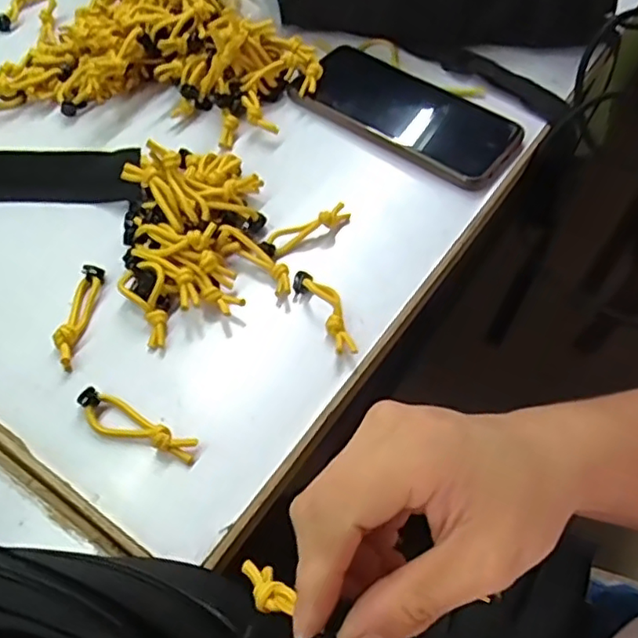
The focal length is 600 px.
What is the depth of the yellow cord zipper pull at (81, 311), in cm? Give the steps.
Edge pixels: (98, 267), (61, 365)
True span across the view ≈ 5.7 cm
Span in the image = √((98 - 61)² + (365 - 267)²) = 105 px
Depth = focal length × true span / span in the image = 600 × 5.7 / 105 = 32.6 cm
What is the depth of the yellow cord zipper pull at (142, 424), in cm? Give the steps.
Edge pixels: (77, 402), (195, 454)
True span across the view ≈ 6.2 cm
Span in the image = √((195 - 77)² + (454 - 402)²) = 129 px
Depth = focal length × true span / span in the image = 600 × 6.2 / 129 = 28.8 cm
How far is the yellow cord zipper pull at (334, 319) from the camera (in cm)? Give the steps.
Edge pixels: (299, 271), (357, 351)
True span across the view ≈ 5.5 cm
Span in the image = √((357 - 299)² + (351 - 271)²) = 99 px
Depth = focal length × true span / span in the image = 600 × 5.5 / 99 = 33.3 cm
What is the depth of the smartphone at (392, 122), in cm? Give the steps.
Edge pixels: (320, 60), (511, 155)
True span across the view ≈ 15.3 cm
Span in the image = √((511 - 320)² + (155 - 60)²) = 213 px
Depth = focal length × true span / span in the image = 600 × 15.3 / 213 = 43.1 cm
